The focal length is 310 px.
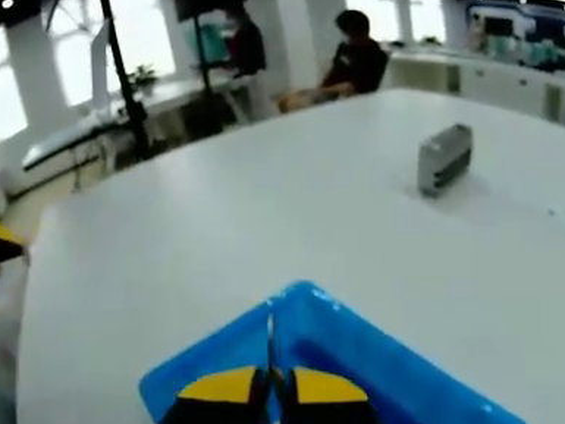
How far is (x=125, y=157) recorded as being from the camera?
6.581 ft

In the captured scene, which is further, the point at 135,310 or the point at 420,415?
the point at 135,310

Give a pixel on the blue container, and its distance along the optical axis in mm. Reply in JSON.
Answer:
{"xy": [429, 407], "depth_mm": 127}

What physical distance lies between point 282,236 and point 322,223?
4.8cm

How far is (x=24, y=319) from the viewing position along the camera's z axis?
0.821 feet

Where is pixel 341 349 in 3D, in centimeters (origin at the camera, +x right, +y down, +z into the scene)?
(3.7, 8.6, 17.8)

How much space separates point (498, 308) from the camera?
7.90 inches

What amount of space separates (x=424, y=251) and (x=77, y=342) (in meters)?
0.343

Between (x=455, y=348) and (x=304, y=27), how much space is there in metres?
3.878

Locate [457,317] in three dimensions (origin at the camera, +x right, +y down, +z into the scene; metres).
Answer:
(0.137, 0.082, 0.206)

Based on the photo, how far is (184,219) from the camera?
0.395m

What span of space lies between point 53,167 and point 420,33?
22.376 ft

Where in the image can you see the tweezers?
(270, 348)

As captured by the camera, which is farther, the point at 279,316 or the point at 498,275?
the point at 498,275

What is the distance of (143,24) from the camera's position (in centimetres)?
324.6

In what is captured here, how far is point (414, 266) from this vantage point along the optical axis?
26.3 centimetres

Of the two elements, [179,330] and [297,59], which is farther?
[297,59]

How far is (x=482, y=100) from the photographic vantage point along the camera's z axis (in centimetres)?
202.1

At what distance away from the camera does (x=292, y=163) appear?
1.662 feet
